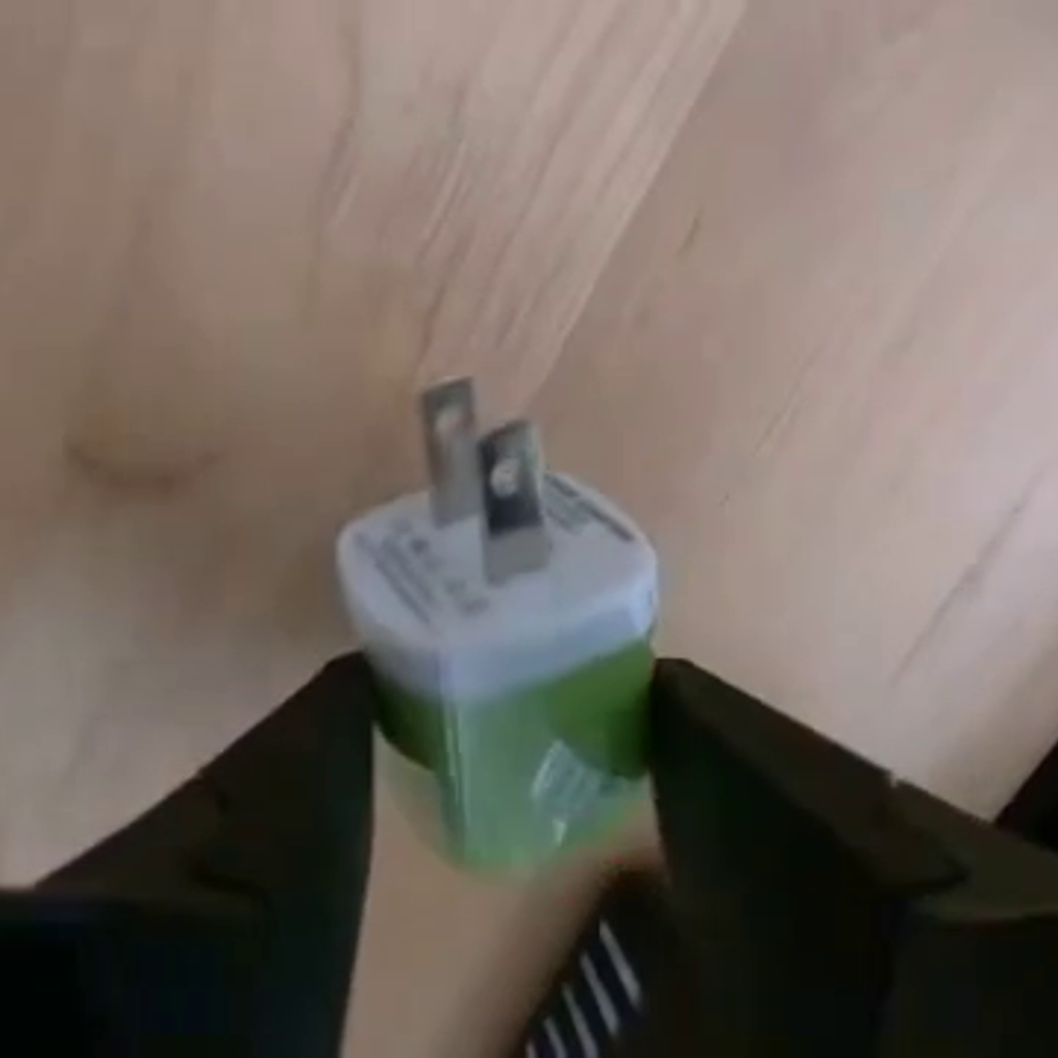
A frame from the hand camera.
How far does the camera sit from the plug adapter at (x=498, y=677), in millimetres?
Around 88 mm.
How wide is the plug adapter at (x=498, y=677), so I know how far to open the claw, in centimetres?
Around 2.9 cm across.
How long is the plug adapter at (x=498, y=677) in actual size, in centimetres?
I'd guess 5.0 cm.
